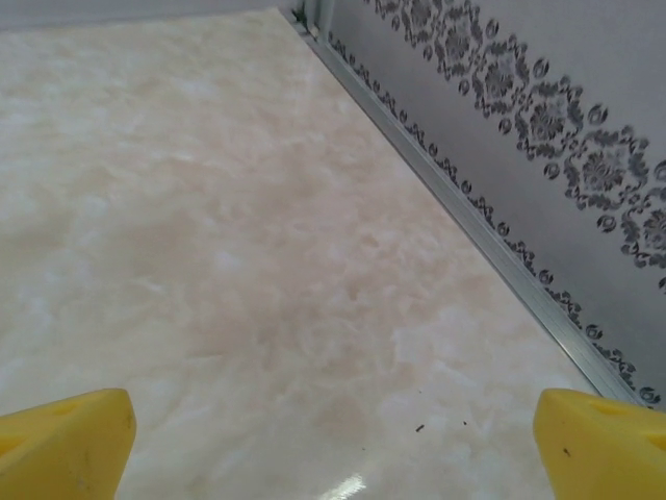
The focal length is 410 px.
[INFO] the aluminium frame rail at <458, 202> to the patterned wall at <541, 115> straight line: 9.7 centimetres
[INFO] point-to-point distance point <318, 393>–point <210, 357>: 6.7 centimetres
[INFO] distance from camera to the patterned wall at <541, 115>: 33.6 centimetres
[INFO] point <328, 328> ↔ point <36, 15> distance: 41.0 centimetres
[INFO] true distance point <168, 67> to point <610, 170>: 39.0 centimetres
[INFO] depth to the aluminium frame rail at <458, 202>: 35.9 centimetres
